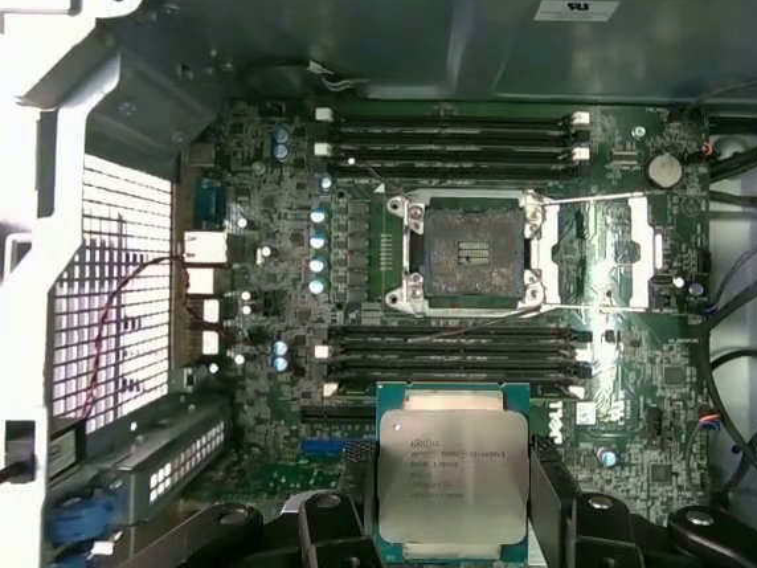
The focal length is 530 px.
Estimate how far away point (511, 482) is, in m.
0.149
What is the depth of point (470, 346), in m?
0.310
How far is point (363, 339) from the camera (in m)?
0.309
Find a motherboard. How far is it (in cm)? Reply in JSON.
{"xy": [375, 242], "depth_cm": 31.3}
